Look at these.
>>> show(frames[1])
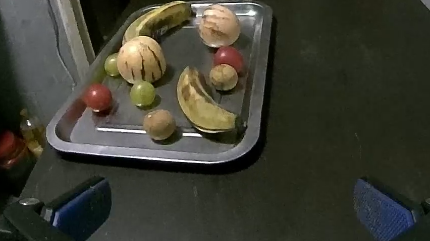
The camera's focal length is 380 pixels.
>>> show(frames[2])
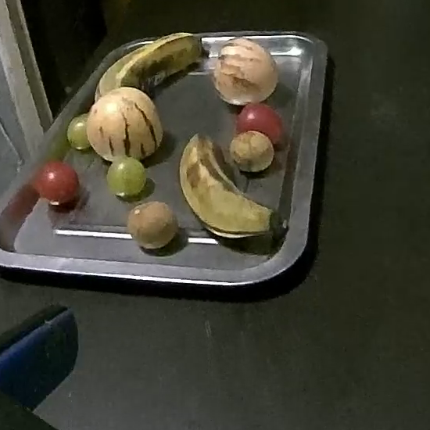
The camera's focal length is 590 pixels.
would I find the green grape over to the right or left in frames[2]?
left
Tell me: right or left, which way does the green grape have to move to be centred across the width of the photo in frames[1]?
right
